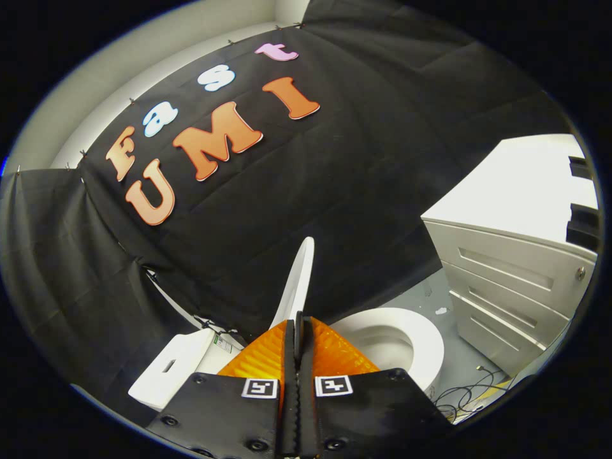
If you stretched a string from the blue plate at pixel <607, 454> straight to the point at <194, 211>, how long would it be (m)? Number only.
not in this picture
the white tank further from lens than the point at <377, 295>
nope
